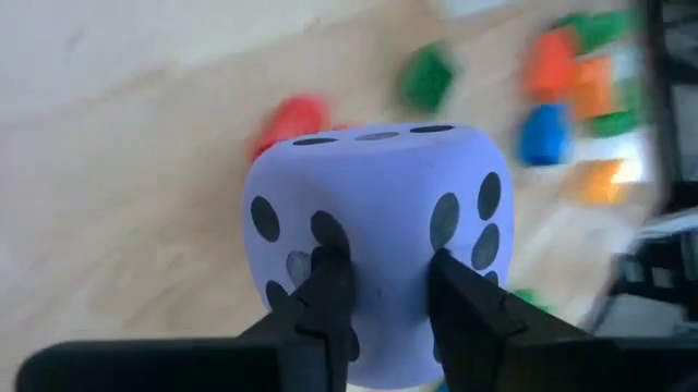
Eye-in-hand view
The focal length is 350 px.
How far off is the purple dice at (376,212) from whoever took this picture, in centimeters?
9.1 centimeters
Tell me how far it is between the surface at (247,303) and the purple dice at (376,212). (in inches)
5.6 inches
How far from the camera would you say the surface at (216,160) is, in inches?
7.5 inches
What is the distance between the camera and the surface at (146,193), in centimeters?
17.2 centimeters
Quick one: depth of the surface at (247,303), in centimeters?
20.3 centimeters
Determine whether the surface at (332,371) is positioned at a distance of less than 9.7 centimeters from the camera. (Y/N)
Y
